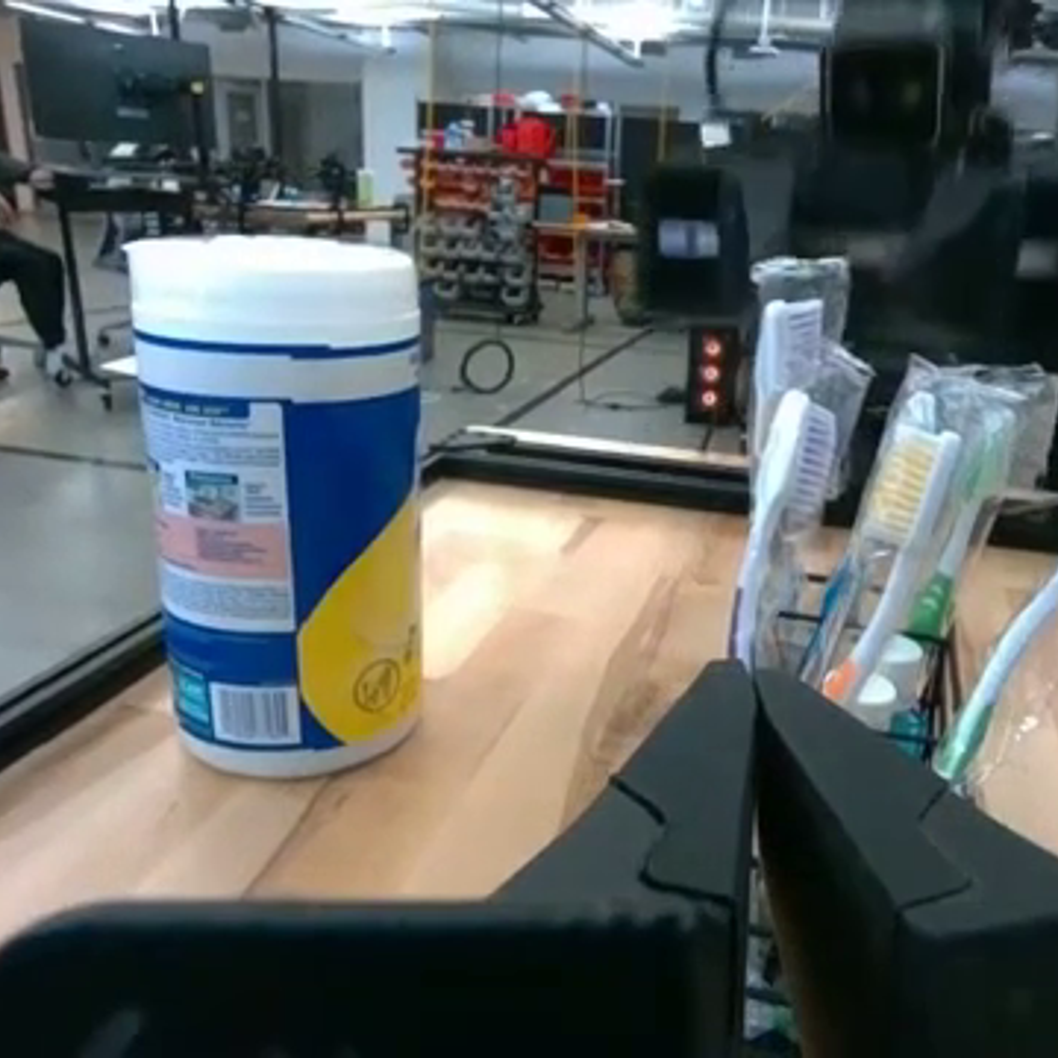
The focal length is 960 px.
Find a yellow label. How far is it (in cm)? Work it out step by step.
Pixel: (357, 636)
Edges: (306, 621), (417, 619)
Span in the image = sqrt((417 - 306)^2 + (621 - 619)^2) = 111 px
Actual span: about 4.9 cm
Depth = focal length * actual span / span in the image = 960 * 4.9 / 111 = 42.4 cm
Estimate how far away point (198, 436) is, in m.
0.35
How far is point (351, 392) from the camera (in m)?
0.35
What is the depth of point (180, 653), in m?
0.39
